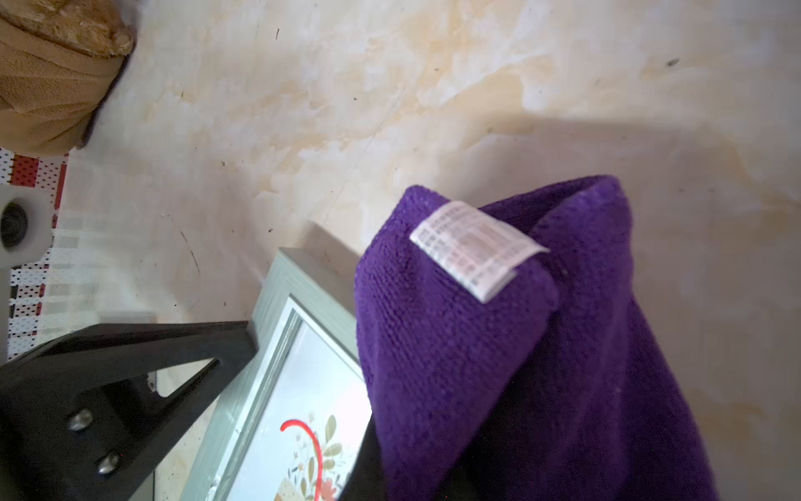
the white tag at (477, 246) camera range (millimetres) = 67
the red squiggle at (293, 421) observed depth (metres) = 0.15
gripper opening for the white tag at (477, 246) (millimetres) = 26
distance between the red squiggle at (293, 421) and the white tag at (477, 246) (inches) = 6
